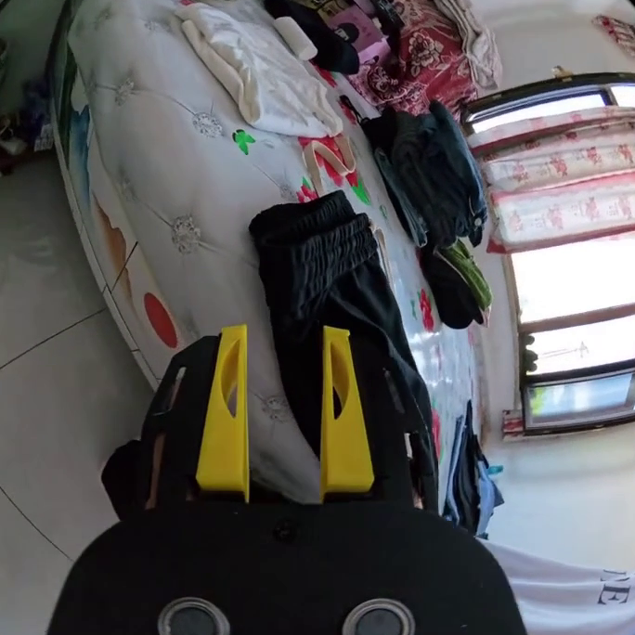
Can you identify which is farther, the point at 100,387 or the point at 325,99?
the point at 100,387

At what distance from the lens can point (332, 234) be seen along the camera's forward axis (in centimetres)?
21.3

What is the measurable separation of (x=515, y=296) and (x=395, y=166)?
1.94m

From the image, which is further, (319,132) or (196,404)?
(319,132)

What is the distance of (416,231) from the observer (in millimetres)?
673

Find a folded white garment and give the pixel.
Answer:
[252,70]

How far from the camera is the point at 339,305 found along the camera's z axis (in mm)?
238

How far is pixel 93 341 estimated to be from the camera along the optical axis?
0.61 metres

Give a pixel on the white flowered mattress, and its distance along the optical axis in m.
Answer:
[151, 144], 0.173 m

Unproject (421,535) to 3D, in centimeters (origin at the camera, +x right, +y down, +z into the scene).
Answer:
(2.5, 4.8, 4.4)

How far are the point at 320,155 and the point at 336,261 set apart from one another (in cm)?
25.3

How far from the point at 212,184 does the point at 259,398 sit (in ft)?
0.65

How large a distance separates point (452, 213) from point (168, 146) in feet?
2.19

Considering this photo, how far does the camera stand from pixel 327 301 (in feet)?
0.76

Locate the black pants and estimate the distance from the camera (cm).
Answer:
(327, 265), 20.5 cm

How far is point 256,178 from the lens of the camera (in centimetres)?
23.7

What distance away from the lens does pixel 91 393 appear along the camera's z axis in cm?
57.2

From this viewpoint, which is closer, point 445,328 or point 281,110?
point 281,110

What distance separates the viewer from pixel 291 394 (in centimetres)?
21.9

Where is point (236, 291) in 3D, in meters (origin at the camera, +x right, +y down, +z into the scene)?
(-0.069, -0.022, 0.215)
